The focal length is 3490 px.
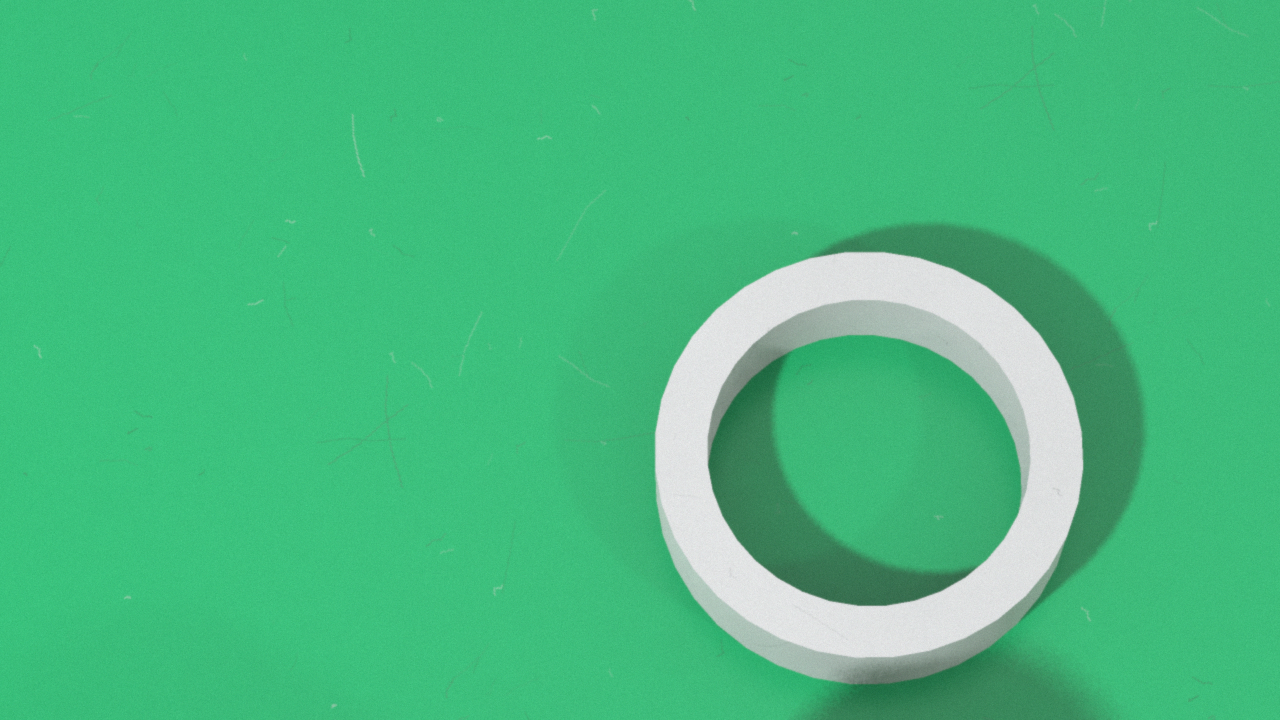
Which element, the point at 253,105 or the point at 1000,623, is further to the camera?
the point at 253,105

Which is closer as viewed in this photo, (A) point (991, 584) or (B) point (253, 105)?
(A) point (991, 584)

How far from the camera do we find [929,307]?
0.831 m

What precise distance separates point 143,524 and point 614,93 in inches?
6.30

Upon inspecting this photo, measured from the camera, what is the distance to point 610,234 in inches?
34.06

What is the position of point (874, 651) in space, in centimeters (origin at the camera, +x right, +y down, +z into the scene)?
(5.4, 6.7, 80.3)

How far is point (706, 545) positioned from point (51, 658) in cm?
15.9

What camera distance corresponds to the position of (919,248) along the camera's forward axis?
2.829 ft

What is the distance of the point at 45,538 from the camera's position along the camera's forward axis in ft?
2.757

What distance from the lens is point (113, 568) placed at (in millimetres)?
837

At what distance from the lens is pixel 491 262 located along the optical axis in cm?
86.3

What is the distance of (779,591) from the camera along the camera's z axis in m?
0.808

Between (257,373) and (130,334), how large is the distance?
0.109 ft

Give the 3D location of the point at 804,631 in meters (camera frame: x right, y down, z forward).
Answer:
(0.038, 0.063, 0.805)

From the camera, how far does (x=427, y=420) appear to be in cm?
84.9

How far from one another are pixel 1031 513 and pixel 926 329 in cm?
5.6

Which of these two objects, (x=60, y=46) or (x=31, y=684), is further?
(x=60, y=46)

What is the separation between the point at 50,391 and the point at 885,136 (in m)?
0.216

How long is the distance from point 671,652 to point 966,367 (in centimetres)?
10.1

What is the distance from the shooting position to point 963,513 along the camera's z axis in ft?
2.752

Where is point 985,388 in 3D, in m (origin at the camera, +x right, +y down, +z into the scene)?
(0.084, 0.007, 0.848)
